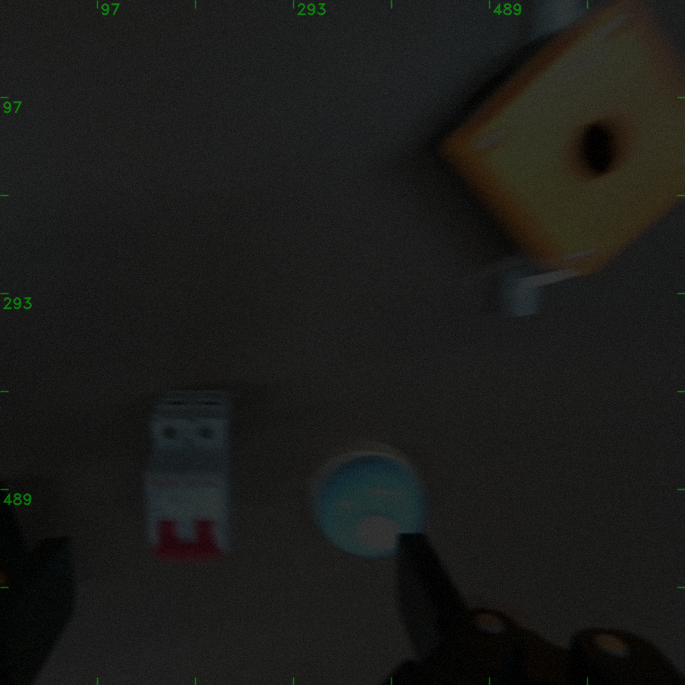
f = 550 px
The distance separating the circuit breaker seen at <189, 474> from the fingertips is 0.092 meters.
